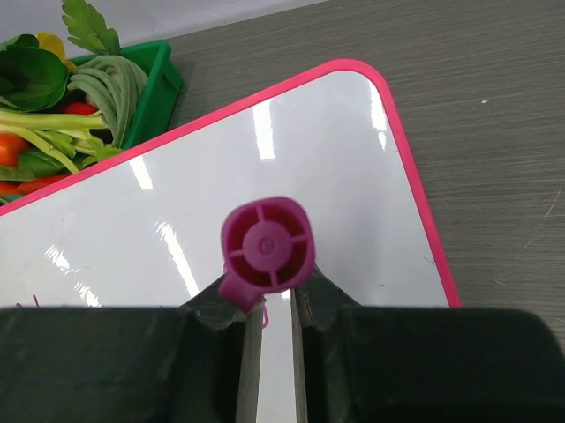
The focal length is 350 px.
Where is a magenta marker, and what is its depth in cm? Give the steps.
Location: (267, 241)
Edge pixels: (266, 293), (270, 198)
Span in the image = √((270 − 266)² + (293 − 198)²) = 95 px
Actual span ≈ 1.9 cm
Depth = focal length × actual span / span in the image = 350 × 1.9 / 95 = 7.0 cm
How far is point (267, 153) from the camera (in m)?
0.192
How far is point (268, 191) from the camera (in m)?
0.194
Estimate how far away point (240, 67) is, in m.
0.477
